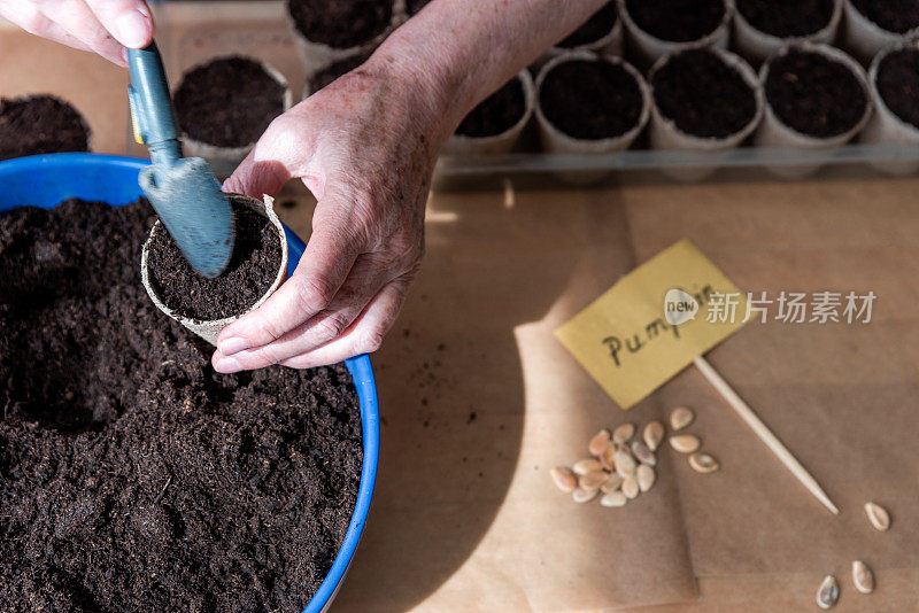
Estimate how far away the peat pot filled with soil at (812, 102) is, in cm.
67.2
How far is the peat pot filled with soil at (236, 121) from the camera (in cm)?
66.3
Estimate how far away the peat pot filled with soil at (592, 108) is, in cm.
66.6
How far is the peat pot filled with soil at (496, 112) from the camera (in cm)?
65.4
